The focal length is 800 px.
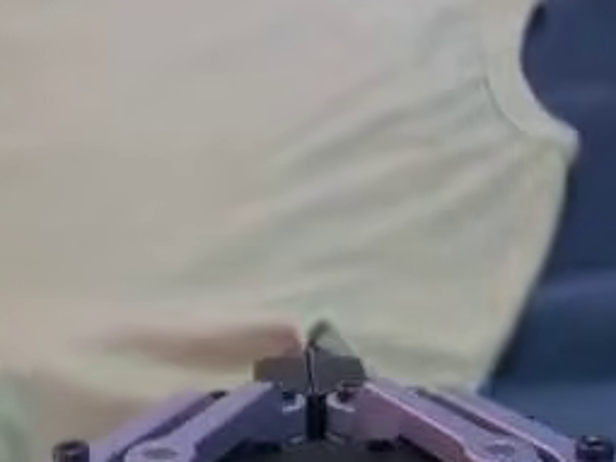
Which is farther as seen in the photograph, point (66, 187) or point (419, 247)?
point (66, 187)

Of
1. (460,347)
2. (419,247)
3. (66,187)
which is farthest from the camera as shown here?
(66,187)

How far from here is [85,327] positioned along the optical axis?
0.35m

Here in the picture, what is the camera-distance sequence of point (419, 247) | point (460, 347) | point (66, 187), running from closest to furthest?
point (460, 347) → point (419, 247) → point (66, 187)

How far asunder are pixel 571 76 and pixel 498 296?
179 mm

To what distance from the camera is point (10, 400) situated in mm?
326

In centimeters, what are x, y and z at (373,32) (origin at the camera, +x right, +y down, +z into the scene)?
(4.2, -13.0, 51.5)

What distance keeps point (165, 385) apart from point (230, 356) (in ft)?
0.10

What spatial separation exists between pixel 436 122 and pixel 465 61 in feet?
0.21

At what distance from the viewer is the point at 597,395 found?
301mm

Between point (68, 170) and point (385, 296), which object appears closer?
point (385, 296)

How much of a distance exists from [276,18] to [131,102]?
12.3 cm

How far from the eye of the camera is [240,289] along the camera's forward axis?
362mm

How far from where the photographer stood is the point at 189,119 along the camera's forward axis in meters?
0.47

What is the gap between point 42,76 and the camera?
1.787 ft

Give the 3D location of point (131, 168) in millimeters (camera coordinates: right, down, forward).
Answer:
(-100, -36, 444)

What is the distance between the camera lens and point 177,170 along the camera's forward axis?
1.431ft

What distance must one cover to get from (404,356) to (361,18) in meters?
0.28

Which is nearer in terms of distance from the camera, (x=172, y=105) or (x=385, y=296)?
(x=385, y=296)

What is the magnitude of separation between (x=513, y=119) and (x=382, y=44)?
0.371 feet

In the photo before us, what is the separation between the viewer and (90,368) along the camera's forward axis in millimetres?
336

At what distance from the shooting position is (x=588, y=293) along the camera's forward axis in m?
0.34

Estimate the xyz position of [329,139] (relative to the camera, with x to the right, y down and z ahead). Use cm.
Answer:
(1.1, -5.1, 43.9)
